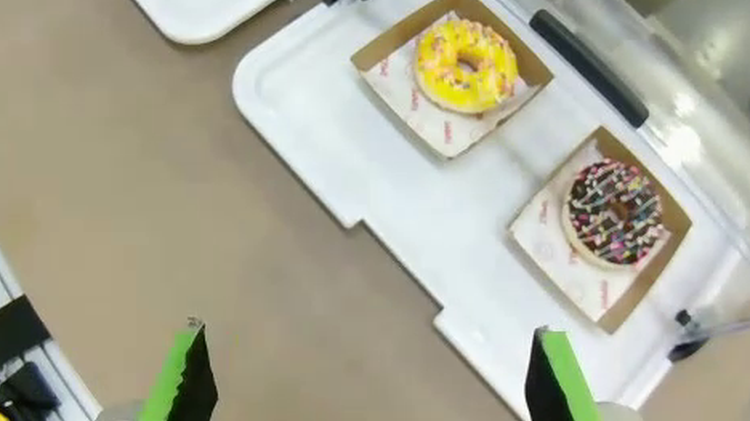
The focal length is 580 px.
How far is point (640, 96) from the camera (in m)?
0.332
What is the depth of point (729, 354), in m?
0.463
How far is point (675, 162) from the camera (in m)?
0.323
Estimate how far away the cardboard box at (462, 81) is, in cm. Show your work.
Physical size ≈ 13.2 cm
Opposite edges: (405, 18), (501, 123)
Size in pixels = √((501 − 405)² + (123 − 18)²) = 142 px
Distance from the camera = focal length × physical size ÷ size in pixels = 580 × 13.2 ÷ 142 = 53.9 cm
